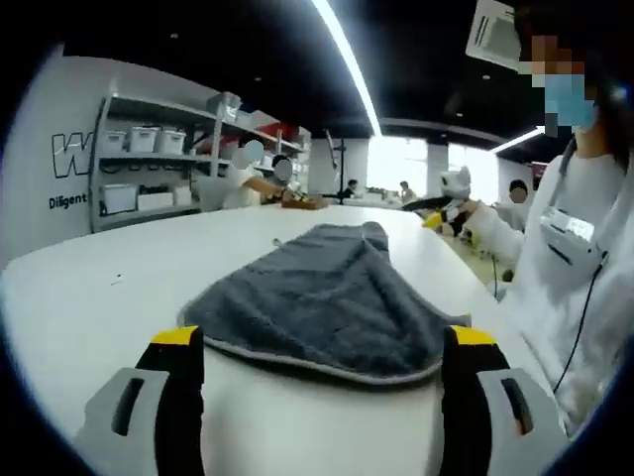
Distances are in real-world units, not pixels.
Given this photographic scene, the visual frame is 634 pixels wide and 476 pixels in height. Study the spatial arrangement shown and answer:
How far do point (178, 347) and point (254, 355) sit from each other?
99 millimetres

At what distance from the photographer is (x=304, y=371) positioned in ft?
0.494

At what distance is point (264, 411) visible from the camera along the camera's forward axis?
0.104 metres

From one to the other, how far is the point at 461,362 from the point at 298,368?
13.3 cm

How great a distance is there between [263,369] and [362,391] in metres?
0.083

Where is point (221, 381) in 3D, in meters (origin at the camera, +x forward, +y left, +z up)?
(0.124, 0.079, -0.113)

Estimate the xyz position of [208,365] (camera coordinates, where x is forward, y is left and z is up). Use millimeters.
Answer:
(139, 98, -110)

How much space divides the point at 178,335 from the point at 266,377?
0.092 m

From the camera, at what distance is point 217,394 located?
110mm

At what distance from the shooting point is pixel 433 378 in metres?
0.133

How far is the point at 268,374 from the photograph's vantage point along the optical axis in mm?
143

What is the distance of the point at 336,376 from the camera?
0.145 m

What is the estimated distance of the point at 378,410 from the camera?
4.26 inches

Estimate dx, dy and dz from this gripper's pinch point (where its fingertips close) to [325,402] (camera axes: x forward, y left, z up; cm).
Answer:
(-0.6, -0.6, -6.8)

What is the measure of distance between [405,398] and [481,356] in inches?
3.52

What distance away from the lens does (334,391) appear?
13.0 cm

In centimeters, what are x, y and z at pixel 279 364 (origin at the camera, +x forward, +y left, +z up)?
(15.5, 3.6, -10.8)

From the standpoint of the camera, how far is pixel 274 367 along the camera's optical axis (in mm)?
152

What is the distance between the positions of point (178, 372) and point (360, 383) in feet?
0.437
